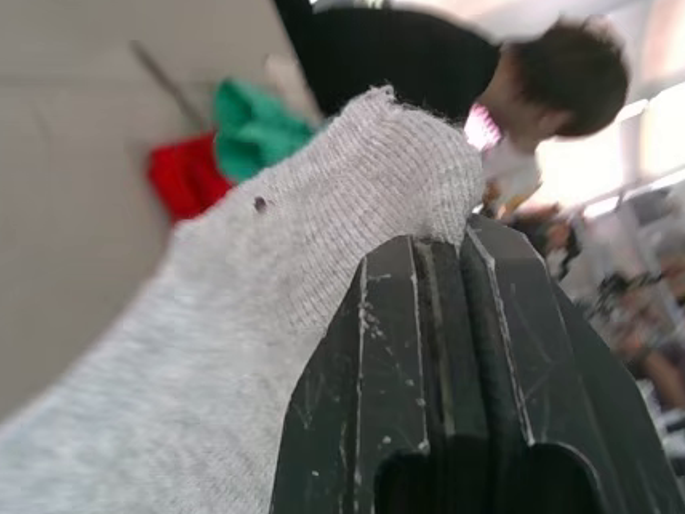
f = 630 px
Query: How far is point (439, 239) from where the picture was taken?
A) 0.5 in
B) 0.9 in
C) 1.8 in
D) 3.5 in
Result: D) 3.5 in
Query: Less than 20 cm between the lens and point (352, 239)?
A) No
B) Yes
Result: B) Yes
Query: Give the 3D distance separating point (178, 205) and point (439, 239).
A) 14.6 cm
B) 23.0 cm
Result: B) 23.0 cm
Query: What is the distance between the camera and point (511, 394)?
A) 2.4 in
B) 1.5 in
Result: A) 2.4 in
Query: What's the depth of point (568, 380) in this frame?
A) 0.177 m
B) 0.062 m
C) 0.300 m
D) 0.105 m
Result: B) 0.062 m
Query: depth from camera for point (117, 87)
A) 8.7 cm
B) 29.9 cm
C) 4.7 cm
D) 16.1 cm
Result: B) 29.9 cm
